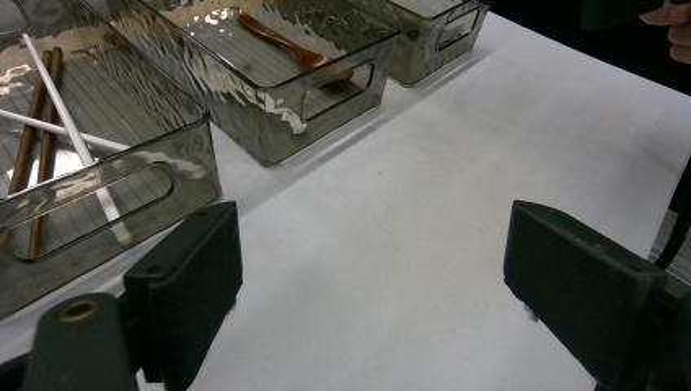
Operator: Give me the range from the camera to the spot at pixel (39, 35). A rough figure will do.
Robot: I'd estimate 33 centimetres.
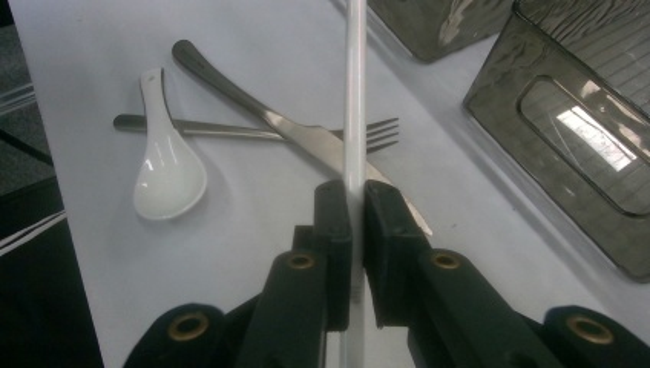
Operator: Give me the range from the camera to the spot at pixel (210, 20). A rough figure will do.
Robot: I'd estimate 27 centimetres.
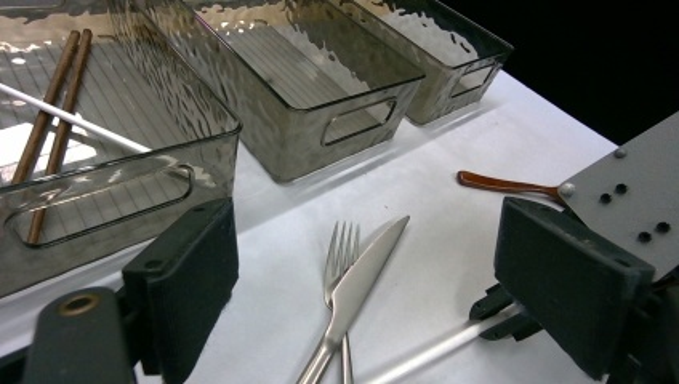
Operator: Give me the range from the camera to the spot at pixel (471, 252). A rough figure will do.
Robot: I'd estimate 30 centimetres.
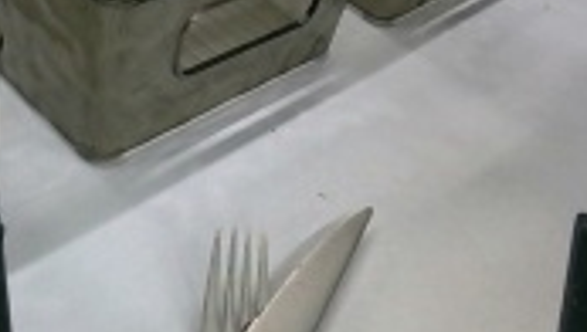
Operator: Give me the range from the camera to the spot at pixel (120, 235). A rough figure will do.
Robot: I'd estimate 26 centimetres.
